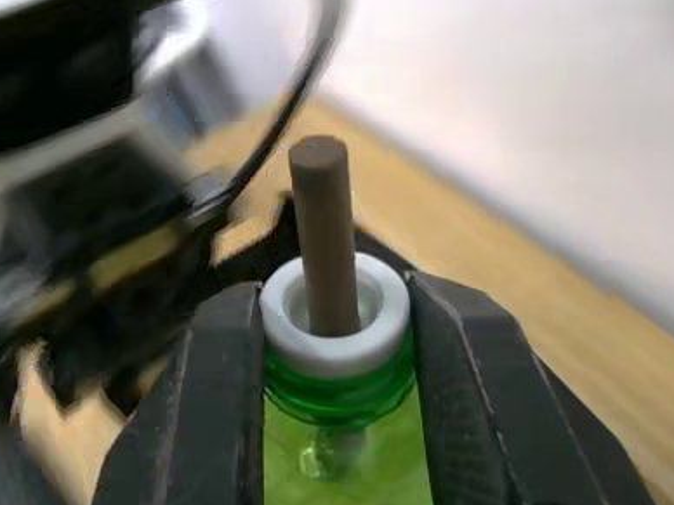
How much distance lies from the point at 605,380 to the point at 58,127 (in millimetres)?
296

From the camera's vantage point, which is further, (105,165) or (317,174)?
(105,165)

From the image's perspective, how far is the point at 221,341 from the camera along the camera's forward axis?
0.081 metres

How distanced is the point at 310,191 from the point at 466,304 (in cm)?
2.5

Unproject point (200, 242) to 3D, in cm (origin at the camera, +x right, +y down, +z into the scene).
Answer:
(-3.2, -0.2, 15.7)

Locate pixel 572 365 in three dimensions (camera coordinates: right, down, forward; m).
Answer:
(0.119, 0.057, 0.359)

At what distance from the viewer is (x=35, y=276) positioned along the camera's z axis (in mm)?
145

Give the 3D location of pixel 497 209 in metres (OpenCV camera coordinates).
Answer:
(0.104, -0.028, 0.457)

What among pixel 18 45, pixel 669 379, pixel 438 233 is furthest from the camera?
pixel 438 233

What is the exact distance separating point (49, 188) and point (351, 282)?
86mm

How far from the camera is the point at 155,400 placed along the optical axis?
2.81 inches

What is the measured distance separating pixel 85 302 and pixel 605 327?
0.297 metres

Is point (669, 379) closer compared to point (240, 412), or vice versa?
point (240, 412)

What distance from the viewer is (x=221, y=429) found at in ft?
0.215

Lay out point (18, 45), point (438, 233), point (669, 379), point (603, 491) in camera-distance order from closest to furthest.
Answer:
point (603, 491), point (18, 45), point (669, 379), point (438, 233)

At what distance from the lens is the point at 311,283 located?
0.294 ft

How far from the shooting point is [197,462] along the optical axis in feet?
0.204

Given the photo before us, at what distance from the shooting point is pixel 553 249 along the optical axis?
0.421m

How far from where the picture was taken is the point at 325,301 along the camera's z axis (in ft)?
0.297

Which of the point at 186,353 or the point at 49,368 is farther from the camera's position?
the point at 49,368

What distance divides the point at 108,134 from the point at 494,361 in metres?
0.104

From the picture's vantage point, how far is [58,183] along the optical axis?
5.69 inches

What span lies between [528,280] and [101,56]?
0.331 meters
